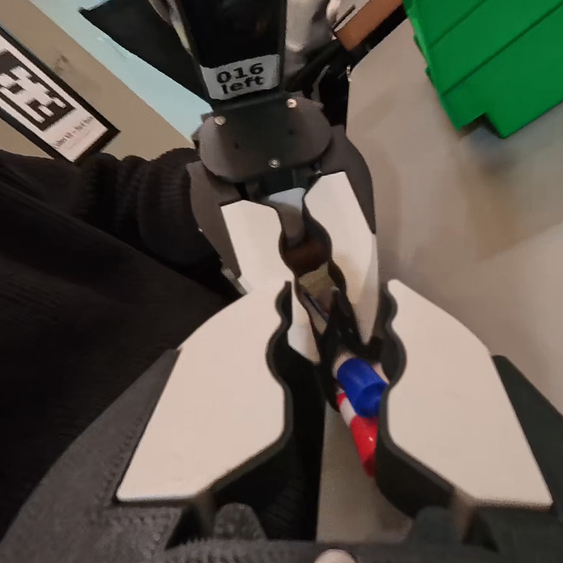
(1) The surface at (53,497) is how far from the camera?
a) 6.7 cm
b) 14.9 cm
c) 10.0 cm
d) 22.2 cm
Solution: a
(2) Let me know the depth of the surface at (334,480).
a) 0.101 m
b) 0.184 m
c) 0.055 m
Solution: b
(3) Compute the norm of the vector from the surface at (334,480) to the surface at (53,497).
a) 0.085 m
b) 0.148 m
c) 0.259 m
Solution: b
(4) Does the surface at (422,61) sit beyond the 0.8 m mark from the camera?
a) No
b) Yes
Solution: a
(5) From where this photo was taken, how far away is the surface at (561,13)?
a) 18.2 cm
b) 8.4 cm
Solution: a
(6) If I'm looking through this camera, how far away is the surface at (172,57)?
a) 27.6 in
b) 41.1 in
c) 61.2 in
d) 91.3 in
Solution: b
